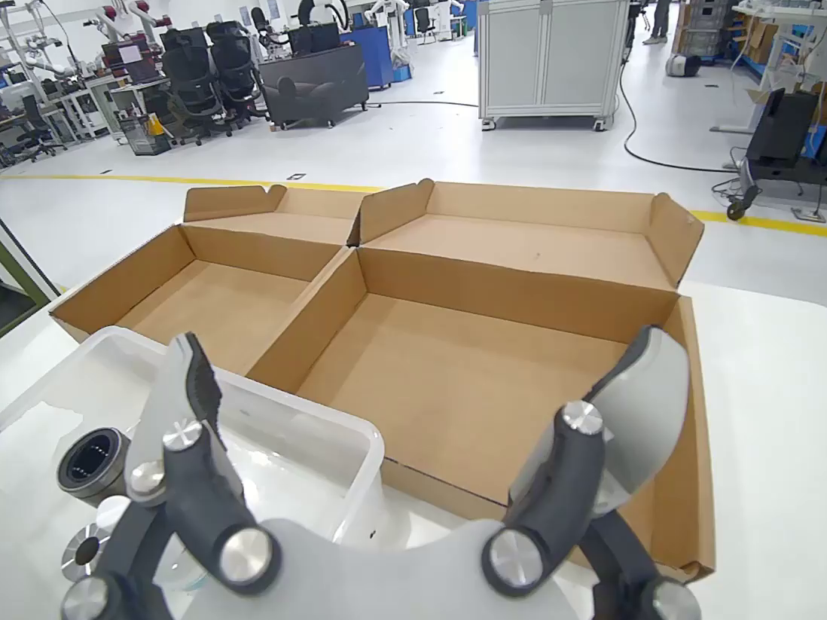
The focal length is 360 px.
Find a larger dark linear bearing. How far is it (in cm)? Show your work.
Pixel: (90, 469)
Edges: (89, 503), (96, 429)
Apparent size = √((96 − 89)² + (503 − 429)²) = 74 px
True size ≈ 5.4 cm
Distance from the camera = focal length × true size / apparent size = 360 × 5.4 / 74 = 26.3 cm
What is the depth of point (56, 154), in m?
4.576
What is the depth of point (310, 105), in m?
3.194
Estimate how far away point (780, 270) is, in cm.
111.0
